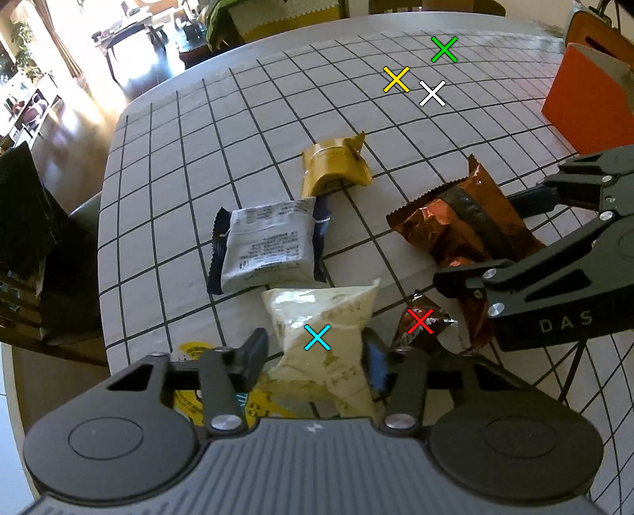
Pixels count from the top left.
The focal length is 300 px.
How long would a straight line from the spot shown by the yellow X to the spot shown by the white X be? 0.045 m.
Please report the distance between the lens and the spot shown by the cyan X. 0.125 m.
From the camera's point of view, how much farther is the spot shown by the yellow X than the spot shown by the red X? 0.149 m.
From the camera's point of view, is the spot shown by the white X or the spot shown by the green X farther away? The spot shown by the green X.
